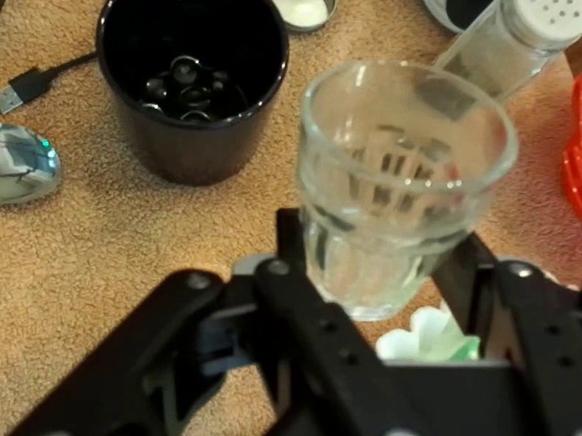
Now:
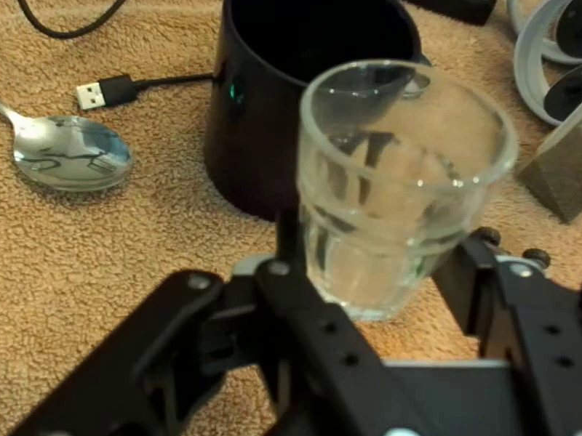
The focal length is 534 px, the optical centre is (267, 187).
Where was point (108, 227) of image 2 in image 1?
[56, 224]
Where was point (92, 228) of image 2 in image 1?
[42, 228]
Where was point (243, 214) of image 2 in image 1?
[170, 185]
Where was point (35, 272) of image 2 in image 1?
[6, 274]
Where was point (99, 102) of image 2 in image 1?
[17, 103]
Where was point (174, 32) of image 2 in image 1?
[70, 2]
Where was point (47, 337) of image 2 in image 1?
[31, 325]
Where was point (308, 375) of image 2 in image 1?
on the gripper
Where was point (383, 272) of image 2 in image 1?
moved
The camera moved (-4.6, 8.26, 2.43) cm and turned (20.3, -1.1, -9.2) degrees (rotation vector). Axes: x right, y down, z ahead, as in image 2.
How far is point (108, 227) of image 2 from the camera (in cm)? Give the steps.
In image 1: (56, 224)
Lens distortion: small
Without the rotation = (56, 224) rotated by (-20.3, 1.1, 9.2) degrees = (32, 388)
Parallax in y = 388 − 227 = 161 px
Pixels from centre = 388 − 187 = 201 px
Depth = (focal length × move down − pixels from centre × move ahead) ÷ parallax = (534 × 8.26 − 201 × 2.43) ÷ 161 = (4410.84 − 488.43) ÷ 161 = 3922.41 ÷ 161 = 24.4 cm
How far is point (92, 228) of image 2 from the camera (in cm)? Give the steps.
In image 1: (42, 228)
Lens distortion: small
Without the rotation = (42, 228) rotated by (-20.3, 1.1, 9.2) degrees = (16, 390)
Parallax in y = 390 − 228 = 162 px
Pixels from centre = 390 − 187 = 203 px
Depth = (focal length × move down − pixels from centre × move ahead) ÷ parallax = (534 × 8.26 − 203 × 2.43) ÷ 162 = (4410.84 − 493.29) ÷ 162 = 3917.55 ÷ 162 = 24.2 cm
